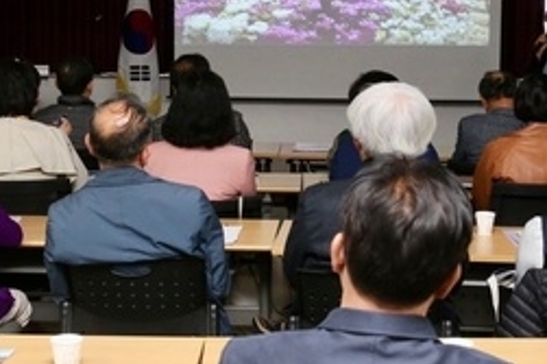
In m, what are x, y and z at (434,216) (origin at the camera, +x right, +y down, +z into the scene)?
(0.25, 0.05, 1.69)

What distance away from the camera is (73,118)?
18.9 ft

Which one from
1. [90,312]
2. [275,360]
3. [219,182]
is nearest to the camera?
[275,360]

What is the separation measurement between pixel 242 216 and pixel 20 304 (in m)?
1.00

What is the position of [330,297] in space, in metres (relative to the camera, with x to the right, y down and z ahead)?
(0.17, 0.34, 3.22)

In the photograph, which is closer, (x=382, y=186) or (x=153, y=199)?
(x=382, y=186)

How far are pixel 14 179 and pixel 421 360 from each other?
323 cm

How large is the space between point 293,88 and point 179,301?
641 cm

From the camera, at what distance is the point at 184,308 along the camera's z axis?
132 inches

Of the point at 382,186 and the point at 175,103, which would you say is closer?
the point at 382,186

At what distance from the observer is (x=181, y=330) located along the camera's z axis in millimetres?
3418

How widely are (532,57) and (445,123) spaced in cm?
98

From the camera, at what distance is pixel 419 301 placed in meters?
1.70

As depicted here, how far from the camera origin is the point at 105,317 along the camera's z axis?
337 centimetres

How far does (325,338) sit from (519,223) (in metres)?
2.91

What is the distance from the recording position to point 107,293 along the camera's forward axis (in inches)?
130

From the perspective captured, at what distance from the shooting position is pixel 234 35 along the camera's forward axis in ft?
31.4

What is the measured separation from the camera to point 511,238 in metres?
3.74

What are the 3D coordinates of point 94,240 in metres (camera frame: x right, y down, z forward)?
(-0.54, 0.18, 3.27)

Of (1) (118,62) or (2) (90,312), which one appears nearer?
(2) (90,312)

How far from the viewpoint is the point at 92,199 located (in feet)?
10.8

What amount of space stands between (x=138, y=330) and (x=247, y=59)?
20.9 ft

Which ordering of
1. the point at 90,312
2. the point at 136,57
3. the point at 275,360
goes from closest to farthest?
the point at 275,360 < the point at 90,312 < the point at 136,57
